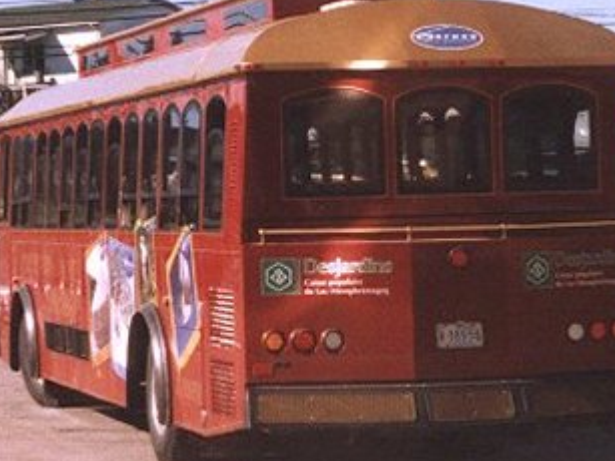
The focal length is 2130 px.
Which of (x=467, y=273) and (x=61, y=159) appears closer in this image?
(x=467, y=273)

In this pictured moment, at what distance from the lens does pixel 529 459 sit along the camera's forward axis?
14.6 m

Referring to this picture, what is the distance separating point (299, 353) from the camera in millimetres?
12659

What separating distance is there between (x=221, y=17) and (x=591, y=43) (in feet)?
9.04

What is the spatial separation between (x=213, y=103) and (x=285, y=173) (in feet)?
2.99

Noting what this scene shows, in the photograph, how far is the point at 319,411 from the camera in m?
12.6

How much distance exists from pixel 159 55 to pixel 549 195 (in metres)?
4.25

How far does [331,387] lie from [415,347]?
22.2 inches

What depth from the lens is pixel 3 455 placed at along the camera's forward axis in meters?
15.9

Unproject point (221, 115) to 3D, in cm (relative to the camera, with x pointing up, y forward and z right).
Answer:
(72, 1329, -54)

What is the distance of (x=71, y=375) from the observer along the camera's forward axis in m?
18.1

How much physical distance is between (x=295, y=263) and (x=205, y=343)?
105cm

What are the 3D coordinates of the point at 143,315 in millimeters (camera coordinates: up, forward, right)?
(-603, 15071, -1164)

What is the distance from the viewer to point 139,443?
1640 cm

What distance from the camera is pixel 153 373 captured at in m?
14.8

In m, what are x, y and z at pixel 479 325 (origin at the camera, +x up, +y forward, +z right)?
(-0.57, 12.86, 1.04)

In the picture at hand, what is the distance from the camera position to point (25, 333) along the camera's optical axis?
2033 centimetres

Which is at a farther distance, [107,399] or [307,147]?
[107,399]

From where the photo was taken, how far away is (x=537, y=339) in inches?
509

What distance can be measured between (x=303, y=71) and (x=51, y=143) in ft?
19.9
